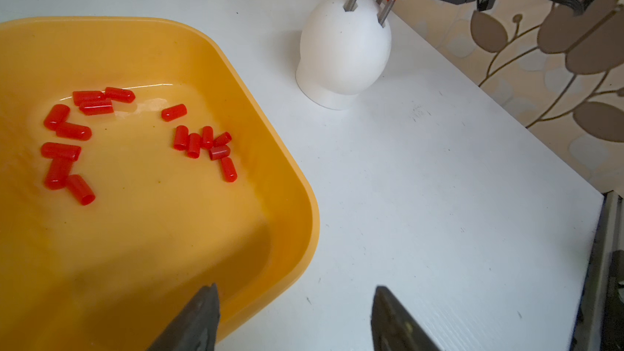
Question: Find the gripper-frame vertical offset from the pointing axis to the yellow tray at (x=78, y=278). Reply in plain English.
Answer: The gripper should go 47 mm down.

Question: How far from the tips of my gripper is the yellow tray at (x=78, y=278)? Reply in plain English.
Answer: 154 mm, roughly.

